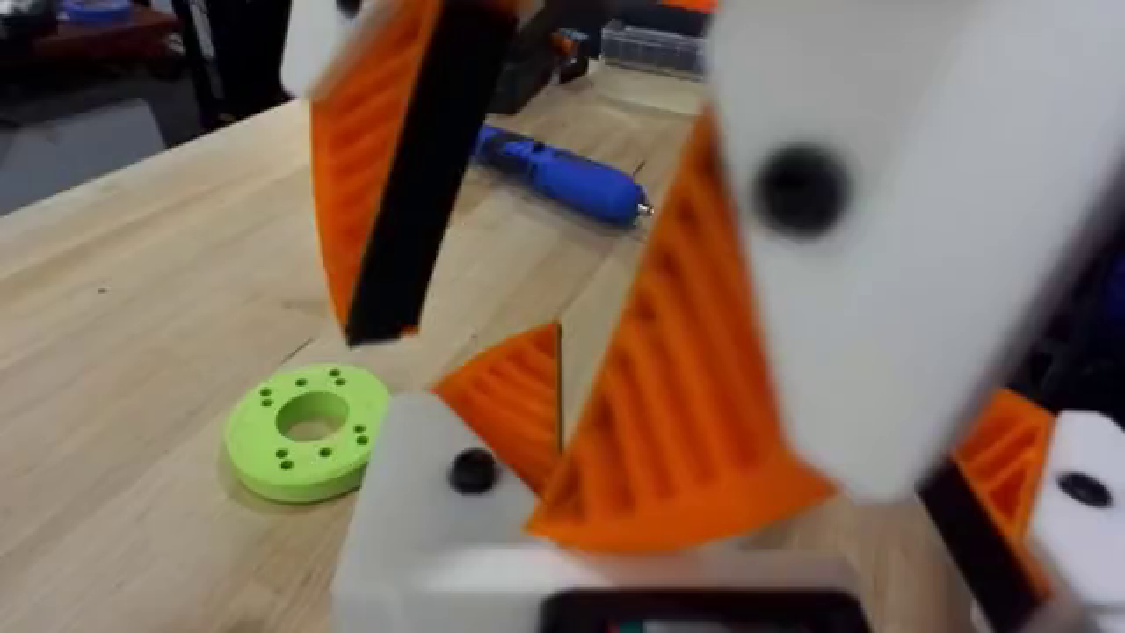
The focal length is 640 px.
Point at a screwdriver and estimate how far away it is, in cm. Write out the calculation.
Position in the image: (575, 181)
Edges: (555, 200), (572, 153)
Size in pixels = sqrt((572 - 555)^2 + (200 - 153)^2) = 50 px
Real size ≈ 4.5 cm
Depth = focal length * real size / size in pixels = 640 * 4.5 / 50 = 57.6 cm
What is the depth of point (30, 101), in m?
1.250
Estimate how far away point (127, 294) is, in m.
0.455
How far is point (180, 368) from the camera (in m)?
0.400
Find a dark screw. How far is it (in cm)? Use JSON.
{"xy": [475, 472], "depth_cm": 11.0}
